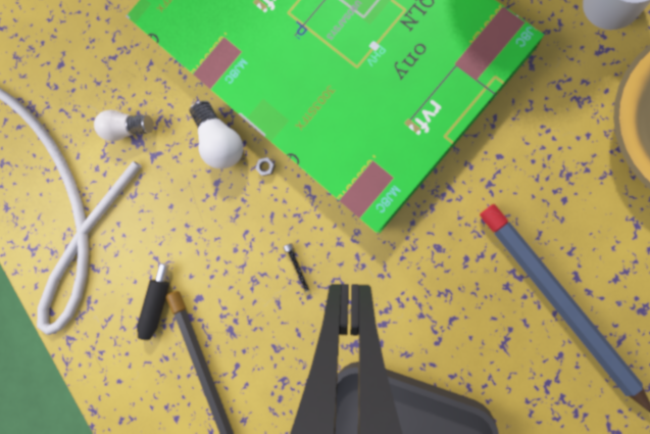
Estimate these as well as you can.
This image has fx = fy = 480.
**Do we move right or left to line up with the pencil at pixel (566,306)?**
right

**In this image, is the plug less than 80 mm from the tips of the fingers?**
No

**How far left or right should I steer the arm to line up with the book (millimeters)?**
left by 9

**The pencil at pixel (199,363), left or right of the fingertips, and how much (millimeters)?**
left by 90

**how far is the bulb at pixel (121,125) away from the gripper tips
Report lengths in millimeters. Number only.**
216

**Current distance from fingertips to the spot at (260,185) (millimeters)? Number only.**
162

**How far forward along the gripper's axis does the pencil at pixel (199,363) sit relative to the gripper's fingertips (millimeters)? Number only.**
64

